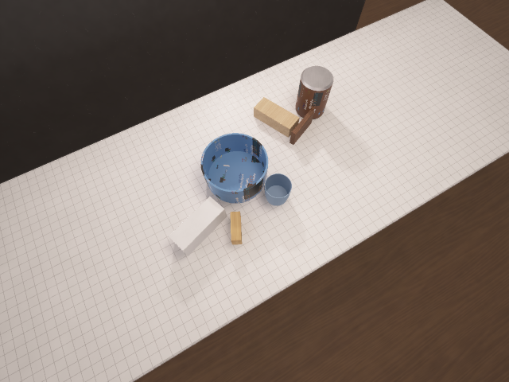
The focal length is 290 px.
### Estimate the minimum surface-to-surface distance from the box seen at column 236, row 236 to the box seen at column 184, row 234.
Roughly 1.0 cm

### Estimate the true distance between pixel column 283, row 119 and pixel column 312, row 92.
Roughly 9.0 cm

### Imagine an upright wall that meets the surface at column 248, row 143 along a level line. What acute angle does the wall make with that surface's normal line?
Roughly 88 degrees

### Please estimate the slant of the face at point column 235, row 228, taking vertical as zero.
Roughly 90 degrees

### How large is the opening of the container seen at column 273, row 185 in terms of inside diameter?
Roughly 5.5 cm

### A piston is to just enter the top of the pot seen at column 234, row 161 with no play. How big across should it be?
Roughly 13.4 cm

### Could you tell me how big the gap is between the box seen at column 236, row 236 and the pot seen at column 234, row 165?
Roughly 2.9 cm

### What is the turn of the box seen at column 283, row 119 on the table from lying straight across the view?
Roughly 37 degrees

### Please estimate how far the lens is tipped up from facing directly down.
Roughly 24 degrees

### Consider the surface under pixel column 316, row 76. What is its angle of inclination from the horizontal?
Roughly 0 degrees

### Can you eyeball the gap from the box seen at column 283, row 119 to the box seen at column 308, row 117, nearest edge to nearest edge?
Roughly 1.0 cm

